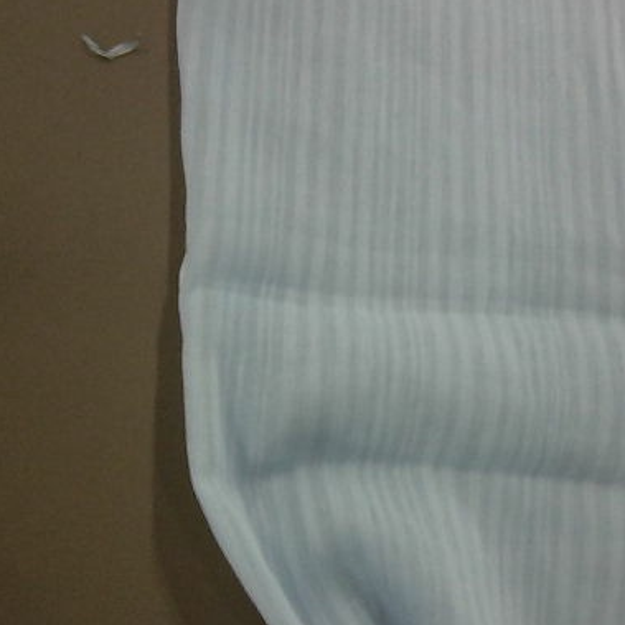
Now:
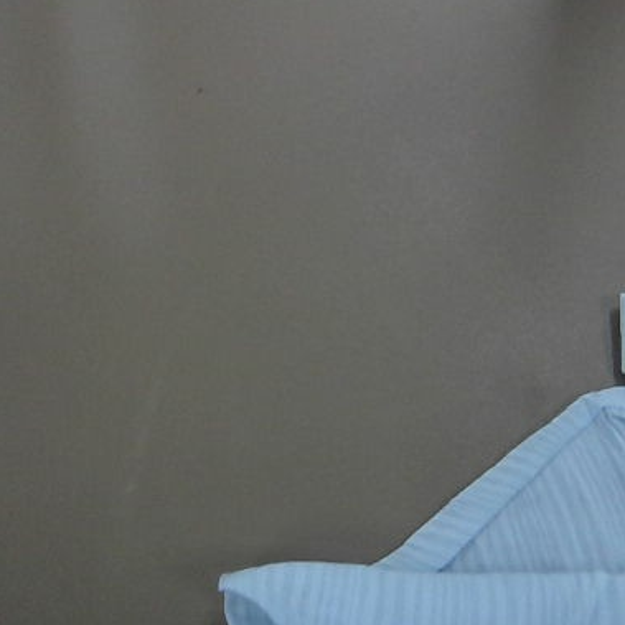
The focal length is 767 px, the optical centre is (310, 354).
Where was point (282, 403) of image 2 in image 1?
out of view
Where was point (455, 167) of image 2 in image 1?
out of view
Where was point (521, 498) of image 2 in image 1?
out of view
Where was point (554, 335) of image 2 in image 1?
out of view
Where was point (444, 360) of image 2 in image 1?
out of view
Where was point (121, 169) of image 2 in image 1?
out of view
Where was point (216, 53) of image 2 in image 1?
out of view
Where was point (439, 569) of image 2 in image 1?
out of view
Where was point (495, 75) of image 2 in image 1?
out of view
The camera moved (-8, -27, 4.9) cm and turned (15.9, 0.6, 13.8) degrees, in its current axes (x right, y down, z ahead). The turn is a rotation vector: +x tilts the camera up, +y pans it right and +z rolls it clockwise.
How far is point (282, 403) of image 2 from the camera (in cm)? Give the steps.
Match in image 1: out of view, so can't triangulate
Estimated depth ≈ 29.6 cm
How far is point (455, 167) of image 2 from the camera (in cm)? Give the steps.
Match in image 1: out of view, so can't triangulate
Estimated depth ≈ 36.1 cm
